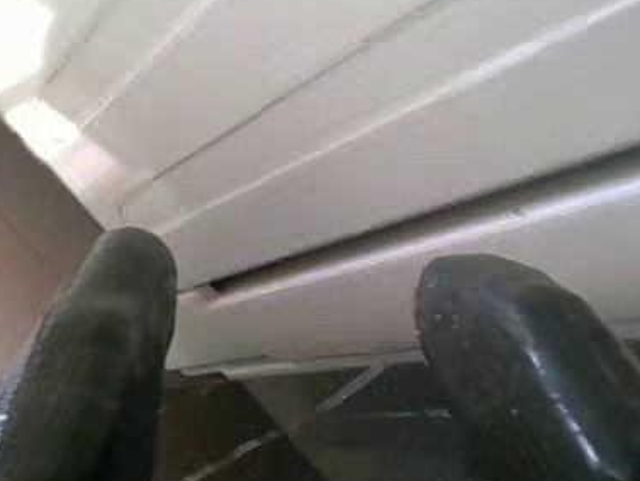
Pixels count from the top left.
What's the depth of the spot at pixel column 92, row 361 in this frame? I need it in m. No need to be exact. About 0.06 metres.
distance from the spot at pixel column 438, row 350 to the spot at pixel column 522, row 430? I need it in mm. About 23 millimetres.
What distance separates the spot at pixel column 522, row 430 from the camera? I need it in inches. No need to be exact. About 3 inches.
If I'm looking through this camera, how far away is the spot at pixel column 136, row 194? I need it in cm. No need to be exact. About 41 centimetres.
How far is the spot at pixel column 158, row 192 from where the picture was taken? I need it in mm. About 395 millimetres.
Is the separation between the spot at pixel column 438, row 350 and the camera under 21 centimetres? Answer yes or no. Yes.
